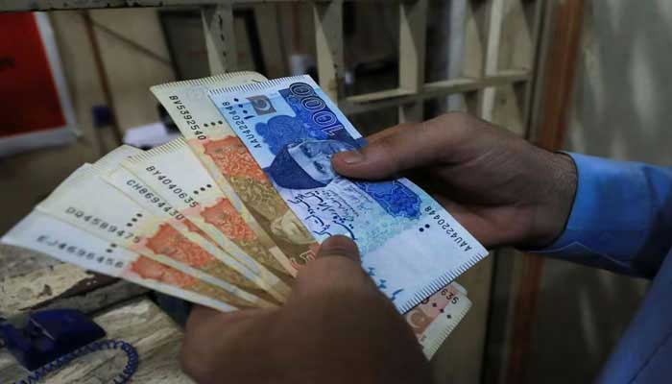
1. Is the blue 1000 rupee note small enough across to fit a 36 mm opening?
nope
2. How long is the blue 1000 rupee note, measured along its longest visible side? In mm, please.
159 mm
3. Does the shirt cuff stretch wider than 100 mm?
nope
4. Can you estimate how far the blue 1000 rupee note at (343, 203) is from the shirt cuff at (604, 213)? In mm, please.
198 mm
